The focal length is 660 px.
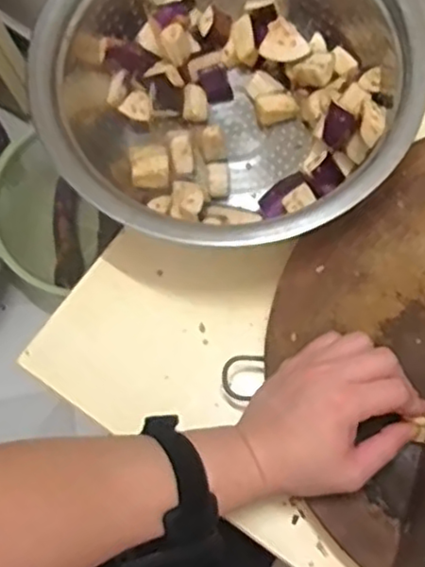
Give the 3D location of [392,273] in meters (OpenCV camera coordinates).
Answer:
(0.135, -0.007, 0.489)

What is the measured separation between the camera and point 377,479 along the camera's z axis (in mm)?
438

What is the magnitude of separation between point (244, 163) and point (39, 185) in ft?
2.003

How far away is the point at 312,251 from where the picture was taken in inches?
19.61

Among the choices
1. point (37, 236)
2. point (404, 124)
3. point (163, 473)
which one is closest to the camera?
point (163, 473)

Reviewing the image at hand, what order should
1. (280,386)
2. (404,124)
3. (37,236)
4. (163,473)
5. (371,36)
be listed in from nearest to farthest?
(163,473), (280,386), (404,124), (371,36), (37,236)

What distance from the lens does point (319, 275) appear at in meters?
0.491

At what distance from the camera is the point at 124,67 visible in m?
0.573

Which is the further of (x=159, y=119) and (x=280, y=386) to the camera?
(x=159, y=119)

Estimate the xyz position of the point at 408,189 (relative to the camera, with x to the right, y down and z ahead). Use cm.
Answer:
(15.2, -7.1, 51.1)

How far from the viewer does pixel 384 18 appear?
0.525 metres

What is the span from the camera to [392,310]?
48.1 cm

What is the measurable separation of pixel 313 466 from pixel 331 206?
17.6cm

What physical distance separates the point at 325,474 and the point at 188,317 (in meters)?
0.183

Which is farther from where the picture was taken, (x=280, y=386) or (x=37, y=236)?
(x=37, y=236)

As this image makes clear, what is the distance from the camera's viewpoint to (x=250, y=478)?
1.304 feet

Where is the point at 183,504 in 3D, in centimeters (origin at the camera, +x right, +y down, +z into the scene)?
(-1.7, 12.9, 37.9)

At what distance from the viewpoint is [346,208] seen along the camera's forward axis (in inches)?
17.84

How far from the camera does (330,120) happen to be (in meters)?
0.514

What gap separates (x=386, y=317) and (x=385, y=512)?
0.460 feet

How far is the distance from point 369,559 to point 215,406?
161mm

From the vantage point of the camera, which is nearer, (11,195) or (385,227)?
(385,227)

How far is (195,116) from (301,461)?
317 mm
